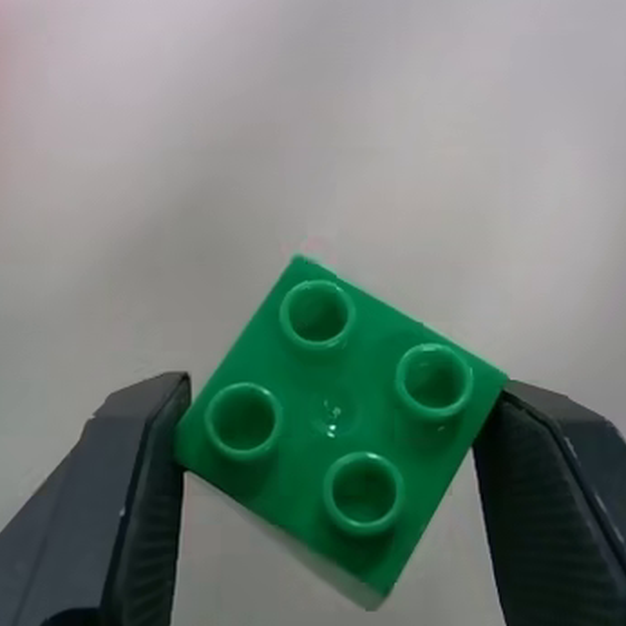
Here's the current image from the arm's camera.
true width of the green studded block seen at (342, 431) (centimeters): 3.2
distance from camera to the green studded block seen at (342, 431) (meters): 0.087
